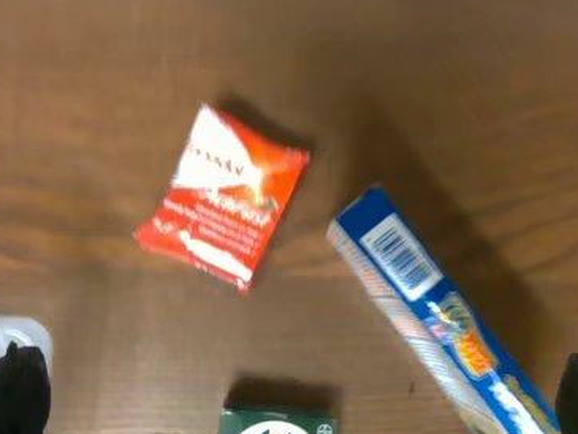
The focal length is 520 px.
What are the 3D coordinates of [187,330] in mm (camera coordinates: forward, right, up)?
(308, -60, -67)

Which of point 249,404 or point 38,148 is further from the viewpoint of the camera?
point 38,148

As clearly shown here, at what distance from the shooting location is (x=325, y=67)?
0.338 meters

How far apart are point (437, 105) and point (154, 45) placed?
0.628 ft

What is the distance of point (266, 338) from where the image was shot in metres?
0.308

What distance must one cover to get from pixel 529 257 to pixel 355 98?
0.494 ft

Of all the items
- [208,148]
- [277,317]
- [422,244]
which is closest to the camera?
[422,244]

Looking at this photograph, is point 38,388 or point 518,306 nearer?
point 38,388

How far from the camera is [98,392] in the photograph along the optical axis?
30.0cm

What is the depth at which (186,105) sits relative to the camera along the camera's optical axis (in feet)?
1.084

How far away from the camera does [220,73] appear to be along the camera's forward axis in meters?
0.335

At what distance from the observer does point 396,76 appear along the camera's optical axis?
1.114 feet

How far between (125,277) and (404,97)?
8.30 inches

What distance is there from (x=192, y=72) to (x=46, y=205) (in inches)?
4.84

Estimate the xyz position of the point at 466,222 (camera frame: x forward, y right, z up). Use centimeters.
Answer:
(32.4, 11.3, -0.3)

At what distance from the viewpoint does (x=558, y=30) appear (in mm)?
350

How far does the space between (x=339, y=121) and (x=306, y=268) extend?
3.84 inches

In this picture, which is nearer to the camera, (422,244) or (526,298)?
(422,244)

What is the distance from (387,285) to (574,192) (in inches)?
7.38

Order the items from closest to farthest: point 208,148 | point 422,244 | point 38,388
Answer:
1. point 38,388
2. point 422,244
3. point 208,148

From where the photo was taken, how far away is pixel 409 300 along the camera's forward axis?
214 mm

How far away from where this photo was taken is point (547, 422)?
0.206 meters

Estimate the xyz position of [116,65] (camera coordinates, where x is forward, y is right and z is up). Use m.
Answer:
(0.333, -0.112, 0.098)
